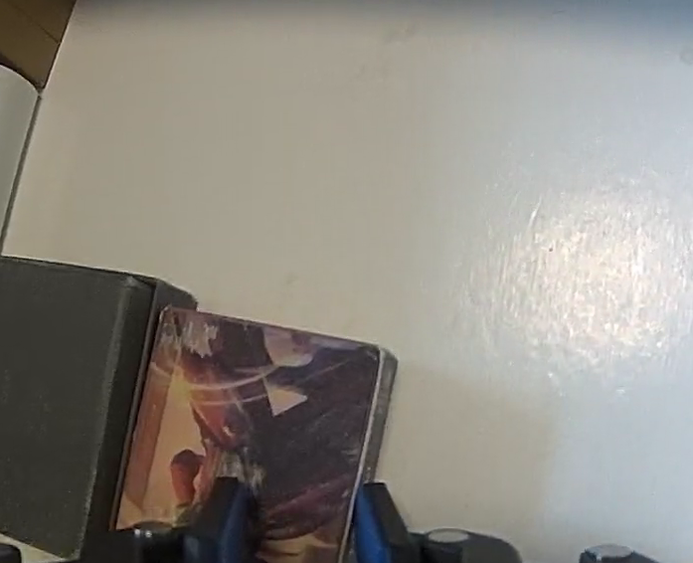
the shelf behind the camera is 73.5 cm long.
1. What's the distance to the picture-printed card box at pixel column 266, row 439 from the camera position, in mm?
168
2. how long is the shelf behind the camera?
the shelf behind the camera is 73.5 cm long.
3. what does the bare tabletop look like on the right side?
it's a pale, smooth surface with a bright, streaky patch of glare.
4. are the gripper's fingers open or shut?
they look open
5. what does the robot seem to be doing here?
it seems to be lining up to grab the box with the artwork on it.
